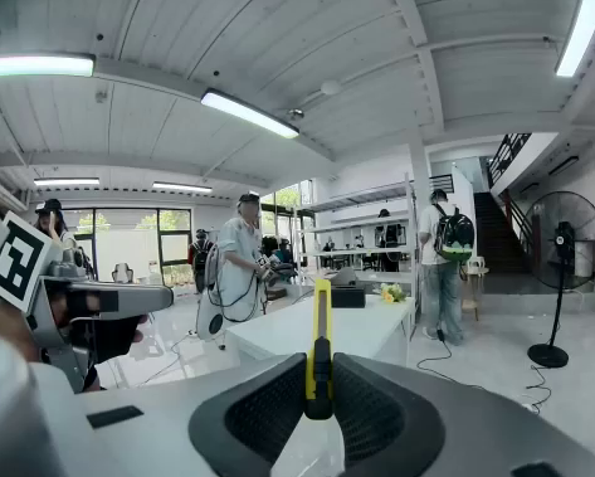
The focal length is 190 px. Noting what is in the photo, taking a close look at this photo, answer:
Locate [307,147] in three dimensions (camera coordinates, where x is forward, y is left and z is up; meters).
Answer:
(3.016, -0.139, 1.478)

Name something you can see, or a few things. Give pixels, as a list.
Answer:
- yellow utility knife (318, 332)

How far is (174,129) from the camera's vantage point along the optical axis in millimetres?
2324

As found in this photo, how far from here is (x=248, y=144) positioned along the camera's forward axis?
309.9cm

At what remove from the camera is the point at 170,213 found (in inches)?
203.96

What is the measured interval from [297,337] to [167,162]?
3.892m

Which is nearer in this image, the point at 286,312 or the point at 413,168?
the point at 286,312

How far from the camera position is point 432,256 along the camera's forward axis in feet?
5.290

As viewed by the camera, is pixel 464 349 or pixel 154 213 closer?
pixel 464 349

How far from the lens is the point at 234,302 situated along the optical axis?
53.94 inches

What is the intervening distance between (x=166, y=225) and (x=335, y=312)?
5839 millimetres

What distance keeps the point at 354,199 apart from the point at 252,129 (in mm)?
1879

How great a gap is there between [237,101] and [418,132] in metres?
2.497

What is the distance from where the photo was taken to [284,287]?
14.570ft

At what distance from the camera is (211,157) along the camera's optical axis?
3366 mm

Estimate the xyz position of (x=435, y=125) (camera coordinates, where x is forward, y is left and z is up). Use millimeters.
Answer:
(2164, -1907, 1714)

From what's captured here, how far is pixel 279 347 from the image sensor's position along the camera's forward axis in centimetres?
55.7

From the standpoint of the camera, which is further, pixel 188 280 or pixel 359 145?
pixel 188 280
